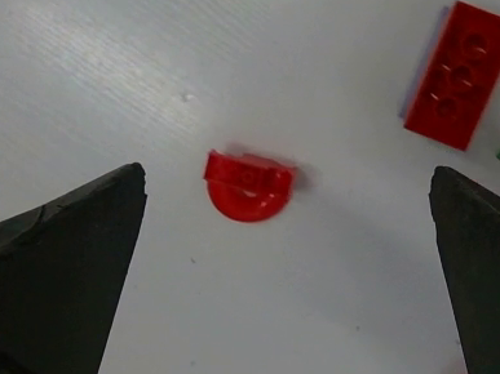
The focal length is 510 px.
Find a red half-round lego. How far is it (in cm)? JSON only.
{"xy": [251, 183], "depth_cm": 27.7}
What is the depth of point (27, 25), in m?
0.294
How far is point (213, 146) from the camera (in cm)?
29.3
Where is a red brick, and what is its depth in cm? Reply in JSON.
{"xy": [463, 74], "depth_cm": 23.5}
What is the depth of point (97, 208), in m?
0.116
